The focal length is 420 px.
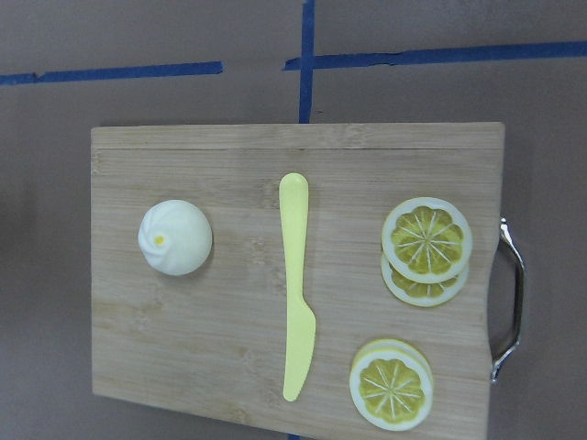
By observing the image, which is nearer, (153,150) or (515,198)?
(515,198)

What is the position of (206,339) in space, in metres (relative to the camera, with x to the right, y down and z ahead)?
(-0.072, 0.100, 0.349)

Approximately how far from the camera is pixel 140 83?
0.370 meters

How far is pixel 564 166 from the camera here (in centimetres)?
28.4

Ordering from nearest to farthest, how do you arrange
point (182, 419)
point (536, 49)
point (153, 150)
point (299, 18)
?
point (536, 49) → point (299, 18) → point (153, 150) → point (182, 419)

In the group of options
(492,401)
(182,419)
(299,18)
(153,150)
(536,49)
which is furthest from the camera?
(182,419)

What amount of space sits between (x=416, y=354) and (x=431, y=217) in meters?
0.098

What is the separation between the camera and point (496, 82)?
0.959ft

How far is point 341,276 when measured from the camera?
0.314m

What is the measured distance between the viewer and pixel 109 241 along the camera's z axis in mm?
371

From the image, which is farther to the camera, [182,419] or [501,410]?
[182,419]

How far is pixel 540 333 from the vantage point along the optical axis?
0.965 ft

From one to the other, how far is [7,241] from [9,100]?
0.456ft

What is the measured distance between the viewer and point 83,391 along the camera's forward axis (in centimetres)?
40.7

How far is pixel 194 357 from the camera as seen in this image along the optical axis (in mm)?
353

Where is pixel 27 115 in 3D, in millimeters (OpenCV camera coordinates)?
(-257, -100, 407)

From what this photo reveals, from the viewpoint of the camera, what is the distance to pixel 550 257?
11.39 inches

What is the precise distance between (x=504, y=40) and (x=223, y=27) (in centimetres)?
21.3

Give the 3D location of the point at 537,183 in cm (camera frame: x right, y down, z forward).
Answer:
(16.6, -2.4, 28.9)

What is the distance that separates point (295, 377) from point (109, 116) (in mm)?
277

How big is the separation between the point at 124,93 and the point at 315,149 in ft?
0.613

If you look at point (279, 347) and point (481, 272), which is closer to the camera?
point (481, 272)

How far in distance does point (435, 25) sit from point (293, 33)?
10.5 cm
